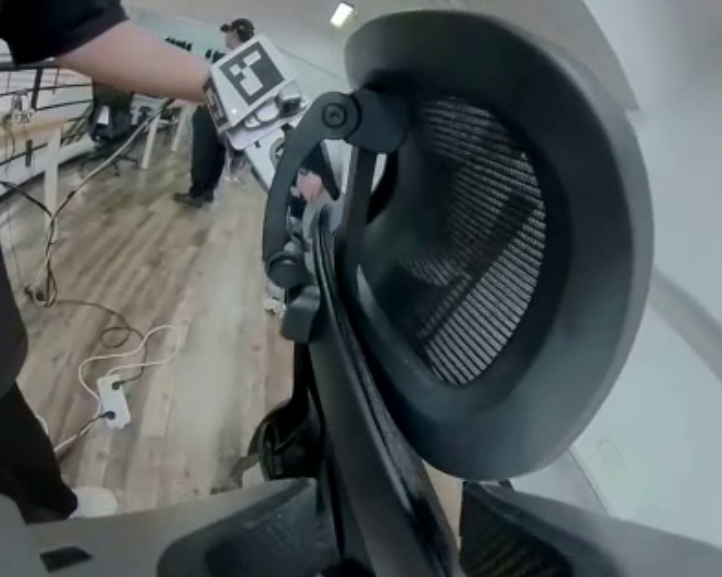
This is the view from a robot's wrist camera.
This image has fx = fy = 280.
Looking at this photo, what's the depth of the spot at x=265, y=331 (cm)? 210.3 centimeters
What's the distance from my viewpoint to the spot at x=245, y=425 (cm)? 135.7 centimeters
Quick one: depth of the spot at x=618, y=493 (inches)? 36.2 inches
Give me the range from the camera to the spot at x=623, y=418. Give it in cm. 111.5 centimeters
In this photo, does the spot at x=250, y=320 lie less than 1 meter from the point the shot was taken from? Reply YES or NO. NO
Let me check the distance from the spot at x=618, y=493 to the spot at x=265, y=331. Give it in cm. 265.0 centimeters
